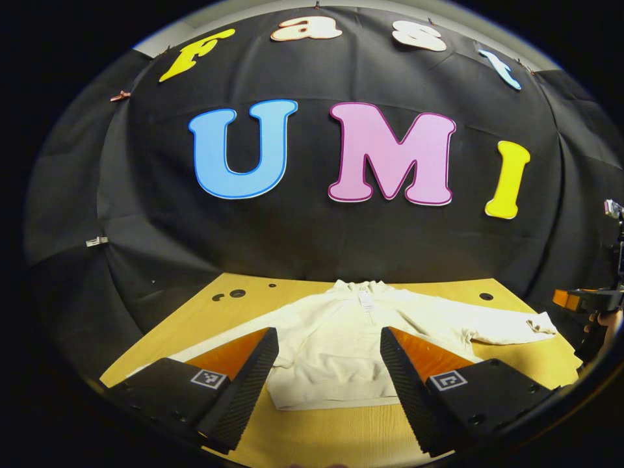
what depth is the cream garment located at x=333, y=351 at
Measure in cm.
36.6 centimetres.

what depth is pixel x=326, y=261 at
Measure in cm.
65.4 centimetres.

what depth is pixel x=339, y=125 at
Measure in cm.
45.0 centimetres.

